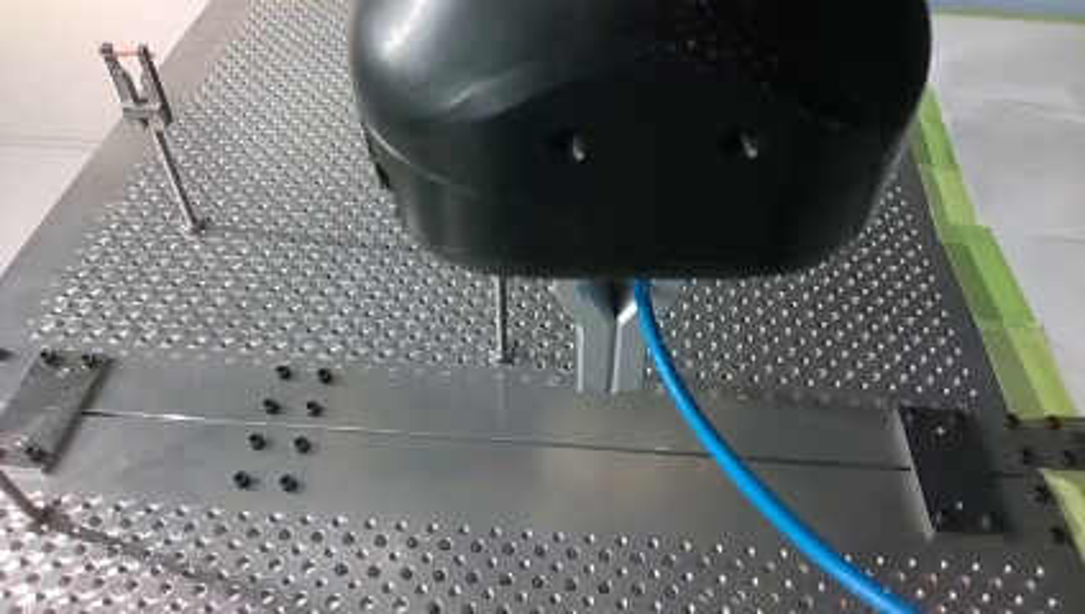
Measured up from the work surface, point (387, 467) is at zero centimetres.
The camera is forty-five centimetres above the work surface.
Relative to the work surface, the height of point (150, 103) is thirteen centimetres.
